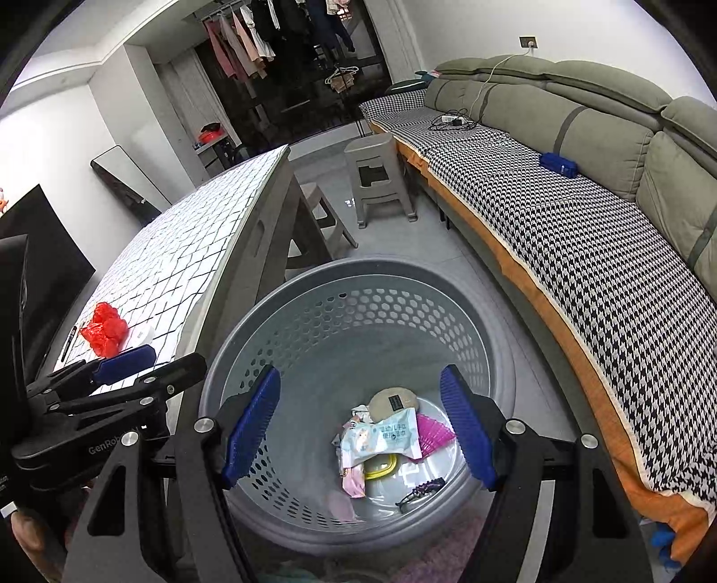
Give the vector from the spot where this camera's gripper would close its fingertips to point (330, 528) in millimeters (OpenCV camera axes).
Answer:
(-21, 111, 9)

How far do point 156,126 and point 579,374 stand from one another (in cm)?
296.9

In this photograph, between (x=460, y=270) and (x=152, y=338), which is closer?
(x=152, y=338)

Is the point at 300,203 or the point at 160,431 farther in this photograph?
the point at 300,203

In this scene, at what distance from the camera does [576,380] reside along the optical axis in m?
0.498

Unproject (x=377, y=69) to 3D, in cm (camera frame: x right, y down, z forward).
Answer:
(23.8, -304.8, 256.7)

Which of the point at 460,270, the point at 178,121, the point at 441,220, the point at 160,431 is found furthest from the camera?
the point at 178,121

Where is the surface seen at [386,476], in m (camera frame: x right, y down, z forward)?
(0.040, 0.254, 0.354)

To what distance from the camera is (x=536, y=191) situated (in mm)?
708

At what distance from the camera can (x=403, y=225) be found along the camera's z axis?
159.0 cm

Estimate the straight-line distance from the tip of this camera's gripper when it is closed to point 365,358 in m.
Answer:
0.247

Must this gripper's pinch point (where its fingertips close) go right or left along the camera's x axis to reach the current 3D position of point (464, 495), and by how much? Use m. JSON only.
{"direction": "right", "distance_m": 0.053}

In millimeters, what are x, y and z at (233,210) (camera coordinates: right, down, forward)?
(-247, -189, 480)

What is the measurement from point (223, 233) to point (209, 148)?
3091mm

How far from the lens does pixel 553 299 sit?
20.27 inches

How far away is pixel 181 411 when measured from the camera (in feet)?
0.638

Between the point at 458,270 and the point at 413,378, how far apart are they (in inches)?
37.48

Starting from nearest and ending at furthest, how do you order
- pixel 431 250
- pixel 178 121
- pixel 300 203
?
pixel 300 203 → pixel 431 250 → pixel 178 121

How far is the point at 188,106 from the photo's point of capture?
2292 millimetres

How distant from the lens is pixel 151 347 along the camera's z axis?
17.4cm

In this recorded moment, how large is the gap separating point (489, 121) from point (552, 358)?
142.2 centimetres

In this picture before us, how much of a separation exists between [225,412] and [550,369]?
0.956 meters

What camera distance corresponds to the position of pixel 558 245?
53.3 cm

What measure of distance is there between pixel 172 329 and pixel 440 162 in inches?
44.54

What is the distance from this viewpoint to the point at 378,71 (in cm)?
258.8

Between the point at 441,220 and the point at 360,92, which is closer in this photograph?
the point at 441,220

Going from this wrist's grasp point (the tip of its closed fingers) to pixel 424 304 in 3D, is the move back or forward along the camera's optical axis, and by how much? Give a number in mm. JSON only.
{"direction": "forward", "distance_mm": 140}
